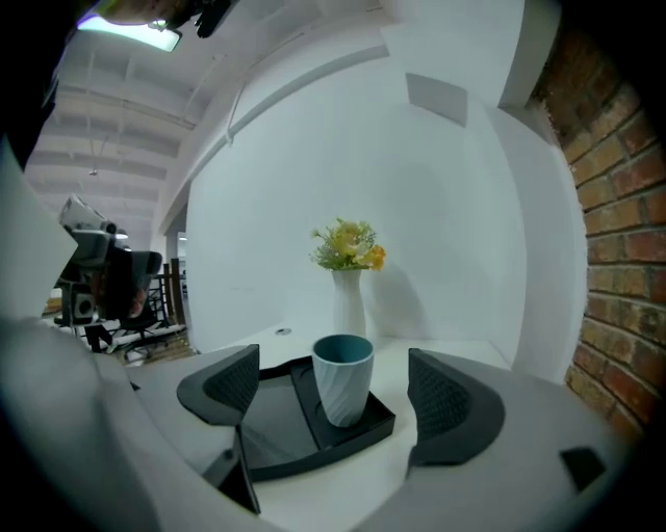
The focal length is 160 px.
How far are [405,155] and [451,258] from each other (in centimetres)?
36.8

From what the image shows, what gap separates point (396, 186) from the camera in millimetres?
458

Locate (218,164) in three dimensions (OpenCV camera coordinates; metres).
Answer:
(-0.995, -0.892, 1.030)

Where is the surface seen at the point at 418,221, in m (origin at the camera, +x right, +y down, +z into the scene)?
(0.261, -0.140, 0.434)

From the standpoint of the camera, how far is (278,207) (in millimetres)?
691

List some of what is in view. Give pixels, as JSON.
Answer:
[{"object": "cup", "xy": [342, 379]}]

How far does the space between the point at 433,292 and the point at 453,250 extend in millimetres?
136

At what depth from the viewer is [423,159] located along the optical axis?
41.0cm

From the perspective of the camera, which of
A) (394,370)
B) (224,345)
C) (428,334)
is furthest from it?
(224,345)

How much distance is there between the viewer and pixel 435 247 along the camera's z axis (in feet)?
1.36

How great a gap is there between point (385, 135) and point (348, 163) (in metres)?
0.18

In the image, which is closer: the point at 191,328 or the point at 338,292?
the point at 338,292

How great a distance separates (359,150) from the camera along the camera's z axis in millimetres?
507

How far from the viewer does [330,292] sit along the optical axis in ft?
1.91

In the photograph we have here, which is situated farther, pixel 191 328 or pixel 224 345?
pixel 191 328

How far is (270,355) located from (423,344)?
0.47 meters

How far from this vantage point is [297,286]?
0.66m

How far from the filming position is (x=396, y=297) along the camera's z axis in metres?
0.47
